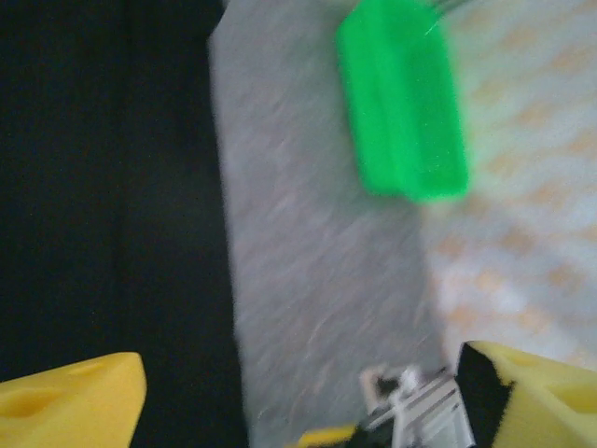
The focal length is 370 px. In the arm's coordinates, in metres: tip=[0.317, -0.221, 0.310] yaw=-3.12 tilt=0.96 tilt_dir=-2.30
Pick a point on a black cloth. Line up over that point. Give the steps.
Black cloth: pixel (115, 251)
Where the gripper would land: (57, 317)
Gap right in the image ≈ 0.042 m
Gap up in the image ≈ 0.059 m
Image right, in the arm's axes = (cos(yaw), sin(yaw)) = (cos(-3.12), sin(-3.12)) = (-1.000, -0.022)
Image up, in the arm's axes = (-sin(yaw), cos(yaw)) = (0.022, -1.000)
Move = gap right * image right + gap up * image up = 0.042 * (-1.000, -0.022) + 0.059 * (0.022, -1.000) = (-0.041, -0.060) m
Goal = tip + move = (0.317, -0.221) + (-0.041, -0.060) = (0.276, -0.281) m
Distance to move = sqrt((-0.041)^2 + (-0.060)^2) = 0.073 m
Already lined up (within 0.02 m)? 0.073 >= 0.02, so no
